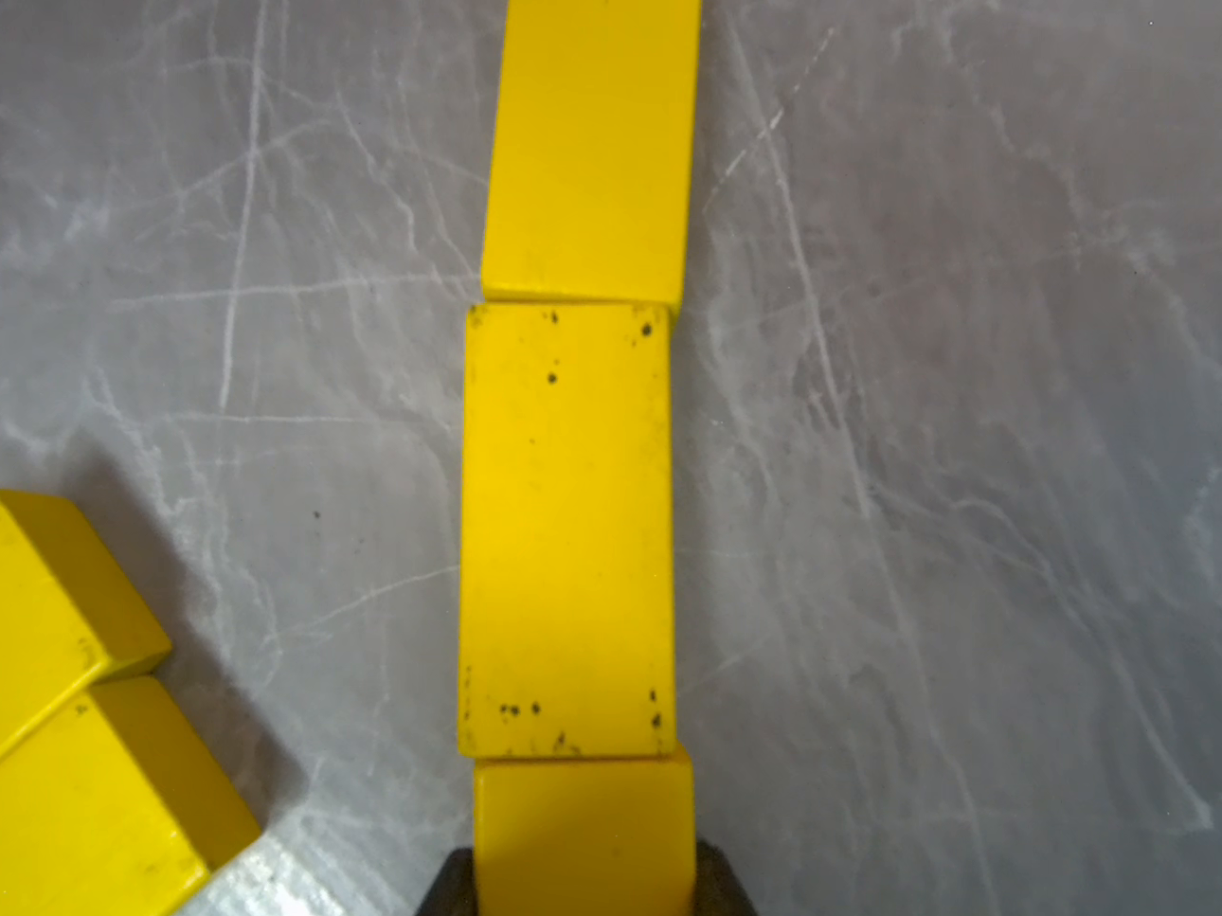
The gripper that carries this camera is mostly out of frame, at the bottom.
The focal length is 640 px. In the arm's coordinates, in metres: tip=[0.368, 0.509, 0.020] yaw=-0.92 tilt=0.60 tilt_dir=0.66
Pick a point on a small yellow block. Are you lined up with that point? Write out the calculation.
Small yellow block: at (586, 833)
Going straight down, the gripper lands at: (592, 885)
Gap right in the picture ≈ 0.000 m
Gap up in the picture ≈ 0.010 m
Picture right, in the arm's axes = (cos(yaw), sin(yaw)) = (cos(-0.92), sin(-0.92)) = (0.606, -0.796)
Picture up, in the arm's axes = (-sin(yaw), cos(yaw)) = (0.796, 0.606)
Move = gap right · picture right + gap up · picture up = 0.000 · (0.606, -0.796) + 0.010 · (0.796, 0.606) = (0.008, 0.006) m
New position = tip + move = (0.368, 0.509) + (0.008, 0.006) = (0.376, 0.515) m
Length of the move = √(0.008² + 0.006²) = 0.010 m
Lined up (within 0.02 m)? 0.010 < 0.02, so yes
